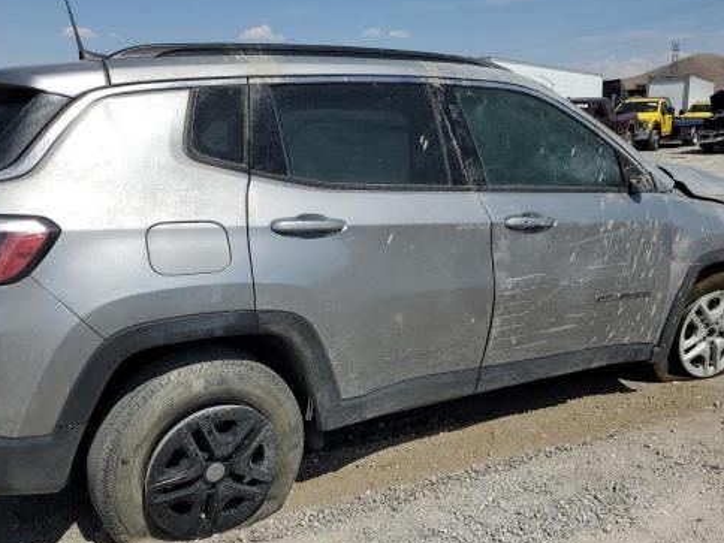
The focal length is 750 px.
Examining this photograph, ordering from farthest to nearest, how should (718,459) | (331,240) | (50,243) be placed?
(718,459) > (331,240) > (50,243)

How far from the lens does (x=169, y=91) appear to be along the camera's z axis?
274 cm

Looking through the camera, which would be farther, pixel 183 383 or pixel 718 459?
pixel 718 459

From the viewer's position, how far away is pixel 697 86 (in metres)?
43.1

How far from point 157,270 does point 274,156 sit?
660 mm

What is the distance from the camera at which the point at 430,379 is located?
10.9 feet

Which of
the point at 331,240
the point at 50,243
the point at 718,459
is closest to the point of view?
the point at 50,243

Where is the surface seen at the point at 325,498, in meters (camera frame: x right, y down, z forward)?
(-0.16, 1.00, 3.27)

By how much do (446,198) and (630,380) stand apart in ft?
6.90

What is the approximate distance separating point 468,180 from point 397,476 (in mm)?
1391

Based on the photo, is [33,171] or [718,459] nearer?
[33,171]

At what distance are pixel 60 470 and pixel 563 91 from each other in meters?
35.0

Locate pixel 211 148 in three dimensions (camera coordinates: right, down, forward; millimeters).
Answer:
(-557, -454, 2777)

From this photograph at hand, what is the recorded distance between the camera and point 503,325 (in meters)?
3.43

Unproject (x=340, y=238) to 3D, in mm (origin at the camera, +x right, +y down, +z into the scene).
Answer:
(-85, -128, 2930)

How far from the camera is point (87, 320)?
97.1 inches

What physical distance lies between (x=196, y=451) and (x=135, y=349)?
18.9 inches

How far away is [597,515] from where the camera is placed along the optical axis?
3.09 m

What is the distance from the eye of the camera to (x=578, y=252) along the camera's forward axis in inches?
141

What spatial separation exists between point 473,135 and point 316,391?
1361 mm

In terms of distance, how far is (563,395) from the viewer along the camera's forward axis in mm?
4388

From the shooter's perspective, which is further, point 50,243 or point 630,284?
point 630,284

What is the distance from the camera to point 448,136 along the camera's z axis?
11.0 feet
